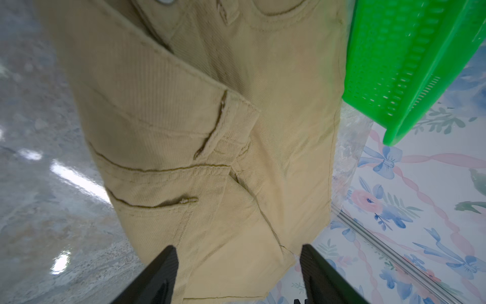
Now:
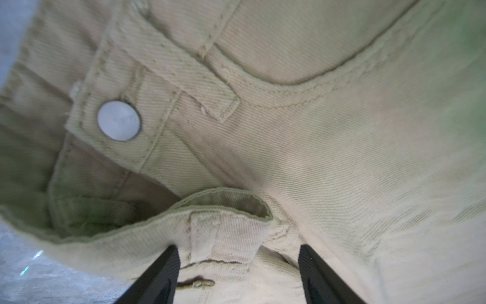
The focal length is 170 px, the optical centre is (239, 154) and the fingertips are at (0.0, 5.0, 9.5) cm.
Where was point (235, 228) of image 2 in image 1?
[243, 114]
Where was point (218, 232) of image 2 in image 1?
[235, 116]
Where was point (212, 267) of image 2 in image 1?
[205, 171]
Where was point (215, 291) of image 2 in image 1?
[197, 208]
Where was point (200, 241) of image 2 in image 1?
[226, 120]
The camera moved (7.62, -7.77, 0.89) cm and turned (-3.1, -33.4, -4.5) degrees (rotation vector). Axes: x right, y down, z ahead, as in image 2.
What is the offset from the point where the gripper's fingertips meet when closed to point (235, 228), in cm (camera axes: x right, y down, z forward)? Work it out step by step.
In image 1: (243, 114)
Lens distortion: small
Without the rotation = (243, 114) rotated by (3.1, 33.4, 4.5) degrees = (363, 99)
Shift in y = 99 - 228 = -129 px
Pixels from centre = 99 - 154 = -55 px
Depth = (focal length × move down - pixels from centre × move ahead) / shift = (170 × (-7.77) - (-55) × 0.89) / (-129) = (-1320.9 - (-48.95)) / (-129) = -1271.95 / (-129) = 9.9 cm
Right of the camera ≈ -0.2 cm
Down from the camera ≈ 4.0 cm
Offset = (right, down, depth) - fingertips = (-0.2, 4.0, 9.9) - (0.0, 5.0, 9.5) = (-0.2, -1.0, 0.4) cm
If I closed now, would that point be between the fingertips? maybe
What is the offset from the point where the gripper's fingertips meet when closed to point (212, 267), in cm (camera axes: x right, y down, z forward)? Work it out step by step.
In image 1: (205, 171)
Lens distortion: small
Without the rotation = (205, 171) rotated by (3.1, 33.4, 4.5) degrees = (307, 163)
Shift in y = 163 - 267 = -104 px
Pixels from centre = 163 - 154 = 9 px
Depth = (focal length × move down - pixels from centre × move ahead) / shift = (170 × (-7.77) - 9 × 0.89) / (-104) = (-1320.9 - 8.01) / (-104) = -1328.91 / (-104) = 12.8 cm
Right of the camera ≈ -2.0 cm
Down from the camera ≈ 7.9 cm
Offset = (right, down, depth) - fingertips = (-2.0, 7.9, 12.8) - (0.0, 5.0, 9.5) = (-2.0, 2.9, 3.3) cm
If I closed now, would that point be between the fingertips? no
